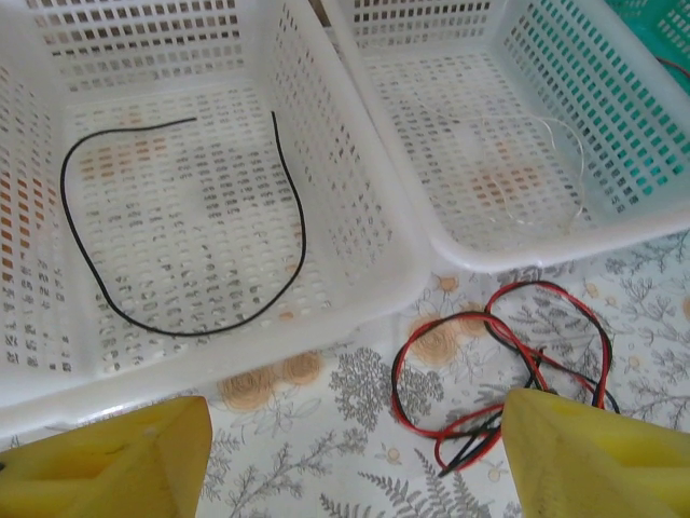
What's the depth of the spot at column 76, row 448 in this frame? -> The spot at column 76, row 448 sits about 72 millimeters away.
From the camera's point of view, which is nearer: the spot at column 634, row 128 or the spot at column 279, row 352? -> I'd say the spot at column 279, row 352.
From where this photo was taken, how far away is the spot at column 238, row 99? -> 421 millimeters, roughly.
